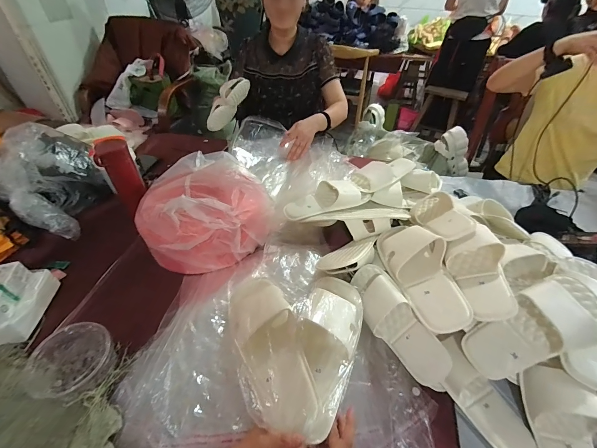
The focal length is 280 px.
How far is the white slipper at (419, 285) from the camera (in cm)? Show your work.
Opposite edges: (403, 226), (448, 333)
Real size across the line of sight ≈ 24.2 cm
Apparent size = √((448 − 403)² + (333 − 226)²) = 116 px
Depth = focal length × real size ÷ apparent size = 280 × 24.2 ÷ 116 = 58.4 cm
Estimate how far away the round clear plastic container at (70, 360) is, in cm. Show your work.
Opposite edges: (26, 362), (115, 361)
Real size across the line of sight ≈ 14.8 cm
Apparent size = √((115 − 26)² + (362 − 361)²) = 89 px
Depth = focal length × real size ÷ apparent size = 280 × 14.8 ÷ 89 = 46.6 cm
